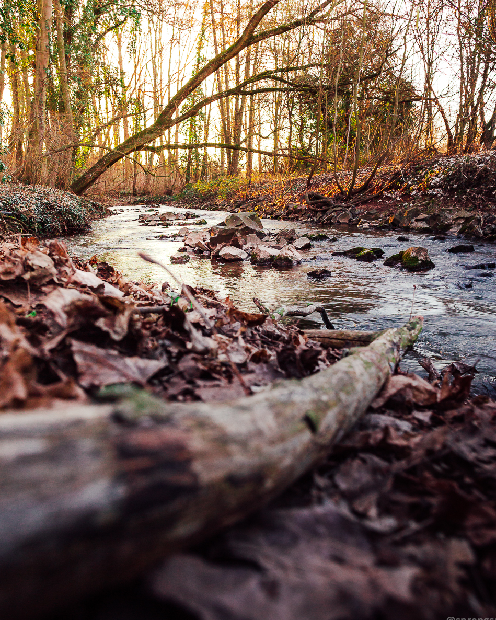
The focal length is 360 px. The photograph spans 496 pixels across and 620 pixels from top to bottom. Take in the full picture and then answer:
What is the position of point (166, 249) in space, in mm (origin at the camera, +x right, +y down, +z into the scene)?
(-1590, -1191, 7078)

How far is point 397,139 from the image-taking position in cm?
951

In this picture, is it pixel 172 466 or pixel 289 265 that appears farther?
pixel 289 265

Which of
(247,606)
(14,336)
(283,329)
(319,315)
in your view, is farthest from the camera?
(319,315)

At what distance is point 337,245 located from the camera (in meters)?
7.47

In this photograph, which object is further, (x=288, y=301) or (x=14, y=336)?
(x=288, y=301)

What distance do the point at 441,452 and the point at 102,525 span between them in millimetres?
903

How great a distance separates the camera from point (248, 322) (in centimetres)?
214

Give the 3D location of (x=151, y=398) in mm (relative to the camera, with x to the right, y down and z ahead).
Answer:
(-206, 188, 779)

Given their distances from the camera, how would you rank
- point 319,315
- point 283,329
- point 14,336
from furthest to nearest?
1. point 319,315
2. point 283,329
3. point 14,336

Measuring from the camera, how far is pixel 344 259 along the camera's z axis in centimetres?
623

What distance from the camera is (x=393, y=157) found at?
11862 mm

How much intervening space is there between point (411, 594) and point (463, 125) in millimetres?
13809

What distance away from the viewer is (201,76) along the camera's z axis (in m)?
10.4

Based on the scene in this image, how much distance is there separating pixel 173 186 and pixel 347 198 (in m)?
21.2

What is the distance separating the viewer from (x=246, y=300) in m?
3.83

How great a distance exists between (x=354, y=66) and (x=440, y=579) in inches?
430

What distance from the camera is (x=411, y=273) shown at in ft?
17.0

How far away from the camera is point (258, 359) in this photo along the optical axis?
1.60 meters

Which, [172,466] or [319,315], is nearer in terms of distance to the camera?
[172,466]

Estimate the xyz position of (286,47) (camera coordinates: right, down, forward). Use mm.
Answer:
(1302, -8945, 12060)

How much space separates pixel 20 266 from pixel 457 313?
363 centimetres

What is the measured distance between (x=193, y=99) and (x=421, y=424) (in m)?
27.7
